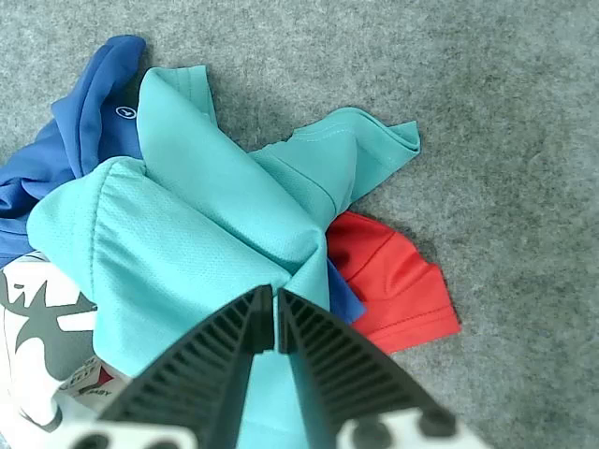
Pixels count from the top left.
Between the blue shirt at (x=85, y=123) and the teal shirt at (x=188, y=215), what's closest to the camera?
the teal shirt
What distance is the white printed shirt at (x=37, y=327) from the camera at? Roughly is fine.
183 millimetres
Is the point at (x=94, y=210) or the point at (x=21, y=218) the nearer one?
the point at (x=94, y=210)
